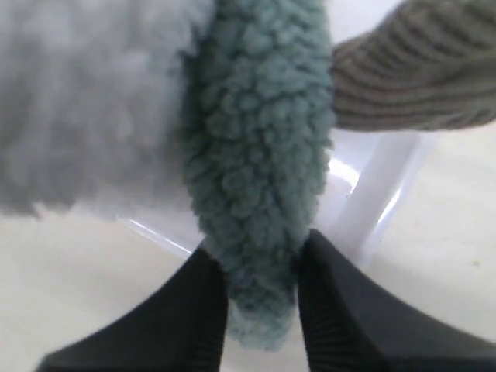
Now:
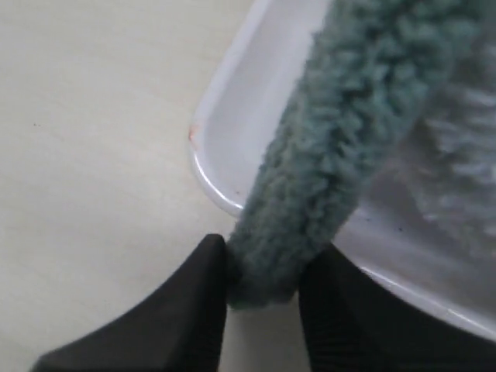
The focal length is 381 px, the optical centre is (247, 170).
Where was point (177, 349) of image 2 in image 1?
on the gripper
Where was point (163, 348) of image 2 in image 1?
on the gripper
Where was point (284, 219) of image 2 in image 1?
moved
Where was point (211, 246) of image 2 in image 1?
on the gripper
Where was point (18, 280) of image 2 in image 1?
out of view
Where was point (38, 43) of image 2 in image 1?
out of view
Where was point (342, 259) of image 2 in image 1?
on the gripper
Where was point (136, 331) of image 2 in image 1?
on the gripper
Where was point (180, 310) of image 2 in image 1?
on the gripper
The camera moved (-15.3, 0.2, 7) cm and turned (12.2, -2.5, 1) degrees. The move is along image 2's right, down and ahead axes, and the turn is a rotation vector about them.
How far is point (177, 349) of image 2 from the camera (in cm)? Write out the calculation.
In image 1: it moves with the camera, so can't triangulate
Depth ≈ 5.7 cm
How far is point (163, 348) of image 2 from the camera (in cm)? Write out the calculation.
In image 1: it moves with the camera, so can't triangulate
Depth ≈ 5.8 cm
